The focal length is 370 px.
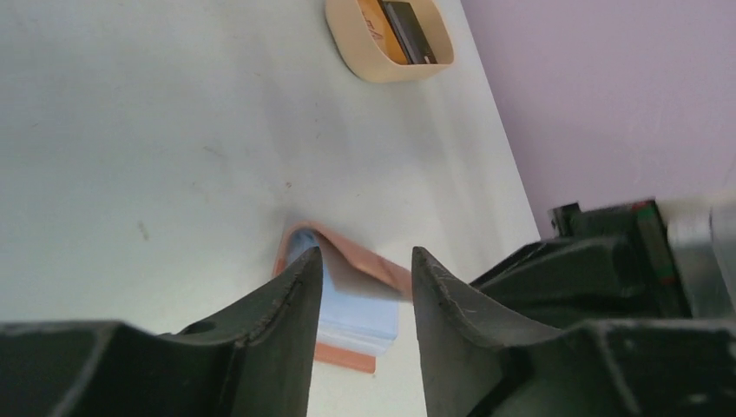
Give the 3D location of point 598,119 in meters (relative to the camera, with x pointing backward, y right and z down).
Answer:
(-0.645, 0.398, -0.158)

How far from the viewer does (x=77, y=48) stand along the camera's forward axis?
0.638 ft

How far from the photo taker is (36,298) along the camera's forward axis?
15.8 cm

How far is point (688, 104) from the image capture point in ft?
1.870

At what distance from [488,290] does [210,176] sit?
0.178 metres

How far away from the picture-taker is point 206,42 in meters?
0.254

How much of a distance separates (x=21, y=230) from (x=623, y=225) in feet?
0.838

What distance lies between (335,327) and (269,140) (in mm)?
141

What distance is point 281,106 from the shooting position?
29.1 centimetres

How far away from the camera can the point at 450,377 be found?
0.073m

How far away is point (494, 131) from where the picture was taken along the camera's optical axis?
25.13 inches

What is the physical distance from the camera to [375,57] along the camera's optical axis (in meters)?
0.344

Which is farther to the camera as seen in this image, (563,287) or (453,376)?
(563,287)

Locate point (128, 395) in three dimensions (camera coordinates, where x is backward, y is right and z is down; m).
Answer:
(-0.034, -0.022, 0.017)

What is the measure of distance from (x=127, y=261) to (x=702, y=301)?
0.832 feet

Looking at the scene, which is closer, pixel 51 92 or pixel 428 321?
pixel 428 321

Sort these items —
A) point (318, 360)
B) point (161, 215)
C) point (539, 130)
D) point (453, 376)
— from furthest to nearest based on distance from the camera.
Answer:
1. point (539, 130)
2. point (318, 360)
3. point (161, 215)
4. point (453, 376)

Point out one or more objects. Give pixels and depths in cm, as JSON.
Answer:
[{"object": "tray", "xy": [364, 65], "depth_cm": 35.4}]
